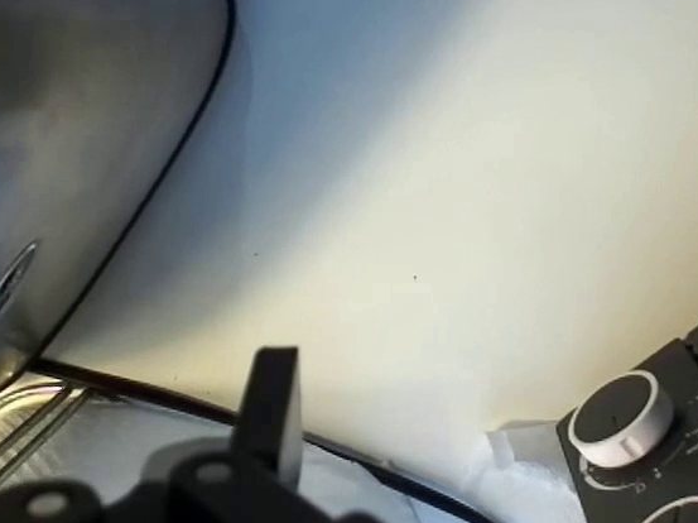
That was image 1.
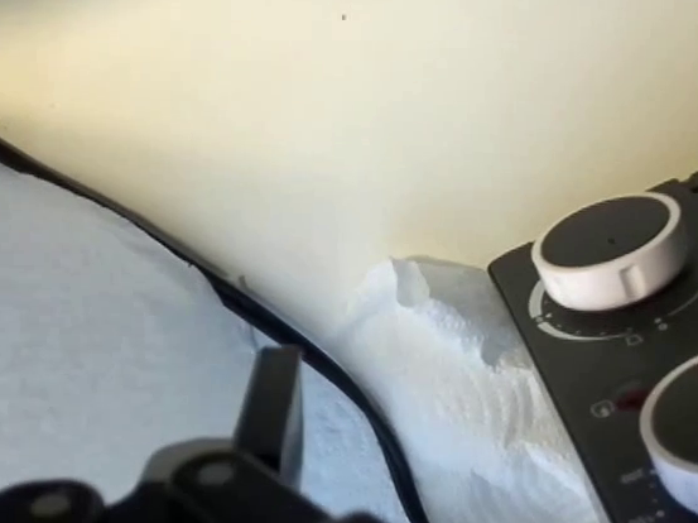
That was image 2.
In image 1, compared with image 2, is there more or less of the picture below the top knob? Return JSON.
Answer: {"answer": "less"}
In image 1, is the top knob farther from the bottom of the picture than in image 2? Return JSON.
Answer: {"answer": "no"}
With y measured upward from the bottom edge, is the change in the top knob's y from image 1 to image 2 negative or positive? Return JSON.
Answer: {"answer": "positive"}
